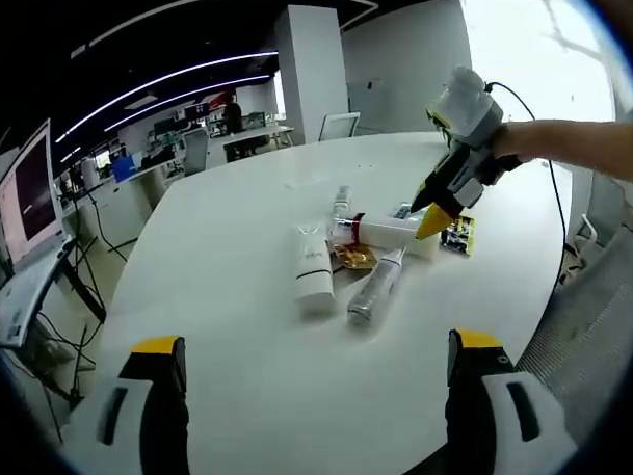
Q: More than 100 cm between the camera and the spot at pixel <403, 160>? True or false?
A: False.
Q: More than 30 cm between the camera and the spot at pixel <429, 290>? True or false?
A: False.
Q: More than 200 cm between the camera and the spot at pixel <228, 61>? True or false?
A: True.
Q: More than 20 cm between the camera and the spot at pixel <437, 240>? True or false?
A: True.
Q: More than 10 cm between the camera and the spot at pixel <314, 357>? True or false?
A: True.
